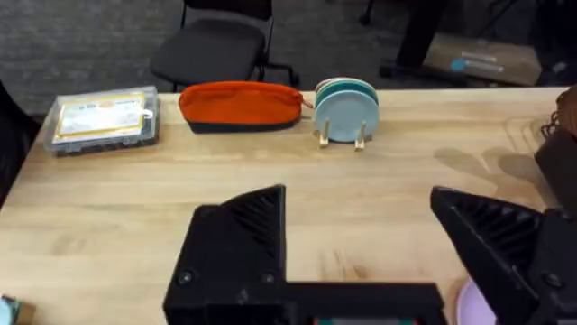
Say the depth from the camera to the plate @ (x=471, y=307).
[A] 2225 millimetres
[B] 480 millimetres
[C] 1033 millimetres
B
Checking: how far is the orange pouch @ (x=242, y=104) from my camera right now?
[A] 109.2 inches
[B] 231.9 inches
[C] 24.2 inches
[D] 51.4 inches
C
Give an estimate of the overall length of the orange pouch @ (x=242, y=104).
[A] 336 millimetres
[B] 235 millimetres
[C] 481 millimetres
B
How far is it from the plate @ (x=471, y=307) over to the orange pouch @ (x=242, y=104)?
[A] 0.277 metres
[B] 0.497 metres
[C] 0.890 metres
B
